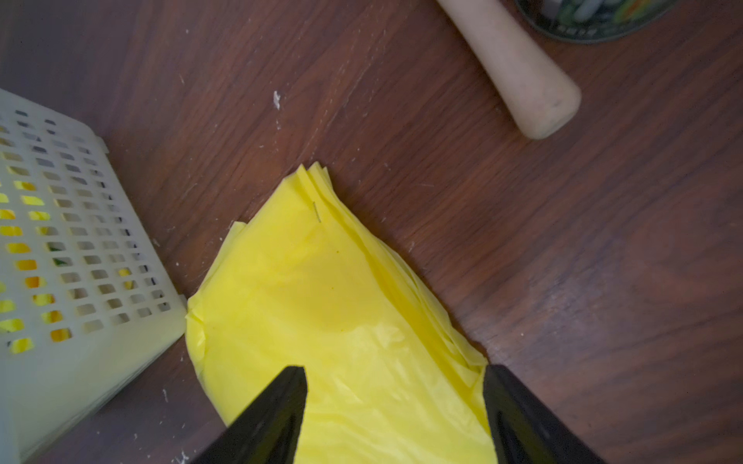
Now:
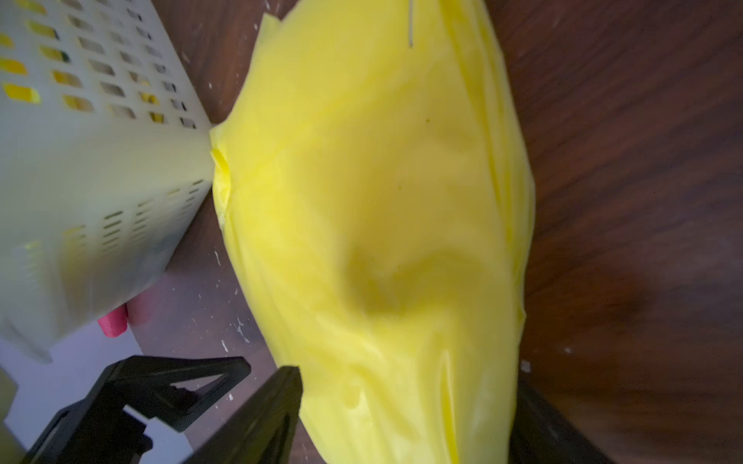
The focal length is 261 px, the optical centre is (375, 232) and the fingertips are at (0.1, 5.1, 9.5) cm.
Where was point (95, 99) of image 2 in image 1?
[85, 321]
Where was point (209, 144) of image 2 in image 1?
[186, 311]
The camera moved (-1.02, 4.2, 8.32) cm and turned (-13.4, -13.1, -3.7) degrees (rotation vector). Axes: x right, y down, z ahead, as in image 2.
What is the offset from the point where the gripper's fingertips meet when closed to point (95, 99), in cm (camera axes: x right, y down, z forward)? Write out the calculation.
Same point in image 1: (85, 321)
Lens distortion: small, but non-square pixels can throw off triangulation
Estimated depth ≈ 11.3 cm
Right of the camera ≈ -12.2 cm
Down from the camera ≈ -5.4 cm
From the fingertips = (right, down, depth) - fingertips = (-12.2, -5.4, 11.3) - (0.1, 5.1, 9.5) = (-12.3, -10.5, 1.8) cm
Would the fingertips close on that exact spot? no
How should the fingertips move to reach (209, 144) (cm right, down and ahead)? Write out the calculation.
Same point in image 1: (186, 311)
Lens distortion: small, but non-square pixels can throw off triangulation
Estimated depth ≈ 15.8 cm
Right of the camera ≈ -10.1 cm
Down from the camera ≈ -5.0 cm
From the fingertips = (right, down, depth) - fingertips = (-10.1, -5.0, 15.8) - (0.1, 5.1, 9.5) = (-10.2, -10.1, 6.3) cm
Would the fingertips close on that exact spot? no
